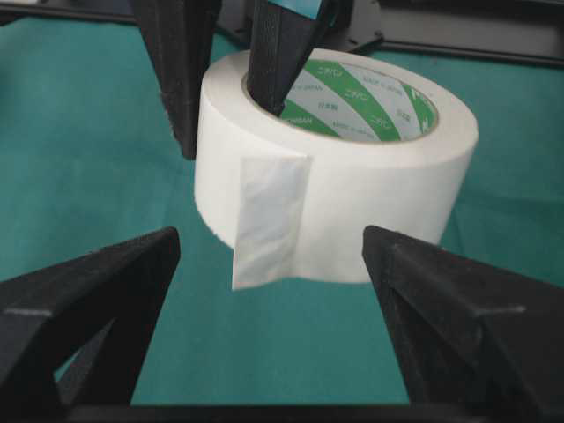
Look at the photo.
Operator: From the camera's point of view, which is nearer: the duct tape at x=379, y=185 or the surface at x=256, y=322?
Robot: the duct tape at x=379, y=185
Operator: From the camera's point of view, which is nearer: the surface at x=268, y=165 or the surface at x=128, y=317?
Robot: the surface at x=128, y=317
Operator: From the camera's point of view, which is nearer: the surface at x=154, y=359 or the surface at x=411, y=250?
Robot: the surface at x=411, y=250
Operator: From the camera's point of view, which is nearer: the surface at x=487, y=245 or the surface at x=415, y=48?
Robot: the surface at x=487, y=245
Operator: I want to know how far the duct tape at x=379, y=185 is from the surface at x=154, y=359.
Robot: 259mm
